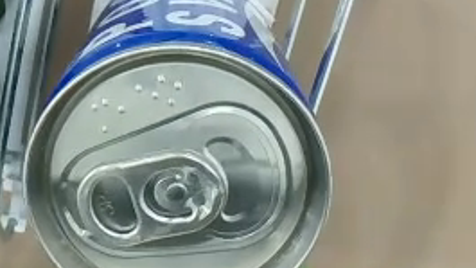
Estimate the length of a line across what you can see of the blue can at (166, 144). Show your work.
True size ≈ 5.0 cm
Edge pixels: (62, 81), (317, 235)
Size in the image = √((317 − 62)² + (235 − 81)²) = 298 px
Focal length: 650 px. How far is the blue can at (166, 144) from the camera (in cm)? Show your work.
Depth = focal length × true size / size in the image = 650 × 5.0 / 298 = 10.9 cm
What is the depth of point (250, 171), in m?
0.11
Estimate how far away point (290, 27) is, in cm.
24.1
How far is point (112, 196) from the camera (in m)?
0.11
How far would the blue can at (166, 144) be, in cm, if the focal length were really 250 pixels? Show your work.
Depth = focal length × true size / size in the image = 250 × 5.0 / 298 = 4.2 cm
